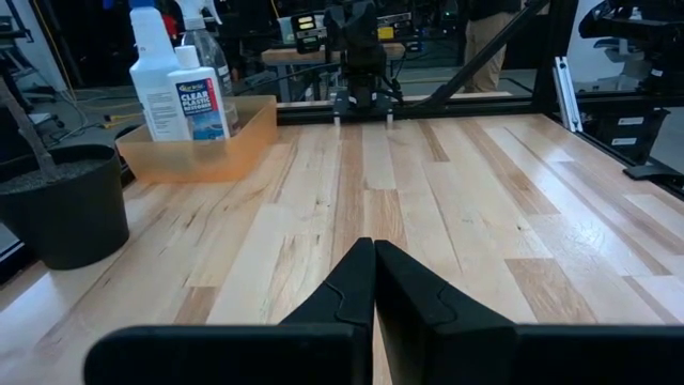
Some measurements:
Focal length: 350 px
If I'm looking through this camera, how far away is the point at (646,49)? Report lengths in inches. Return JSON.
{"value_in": 27.0}
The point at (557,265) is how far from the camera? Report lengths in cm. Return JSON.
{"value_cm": 31.5}
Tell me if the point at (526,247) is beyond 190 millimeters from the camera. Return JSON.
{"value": true}
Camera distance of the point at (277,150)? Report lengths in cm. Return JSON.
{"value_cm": 61.1}
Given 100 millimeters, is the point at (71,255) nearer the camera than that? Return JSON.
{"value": false}
